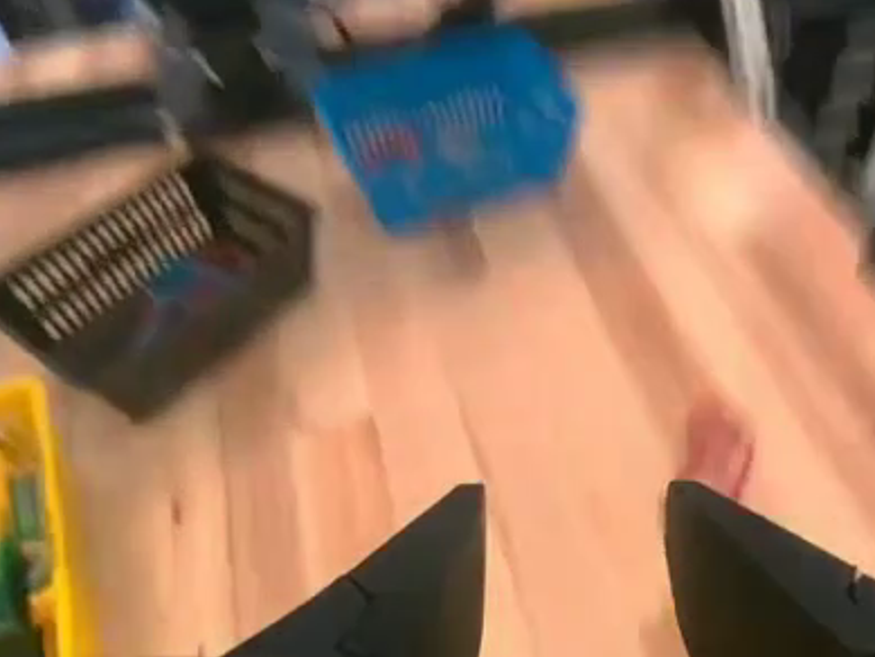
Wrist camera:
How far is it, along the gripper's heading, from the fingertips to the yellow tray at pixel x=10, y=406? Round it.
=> 21 centimetres more.
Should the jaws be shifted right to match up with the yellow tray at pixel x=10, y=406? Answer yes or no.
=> no
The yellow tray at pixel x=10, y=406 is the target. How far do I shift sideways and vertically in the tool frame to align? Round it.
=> Move 24 centimetres left and 7 centimetres down.
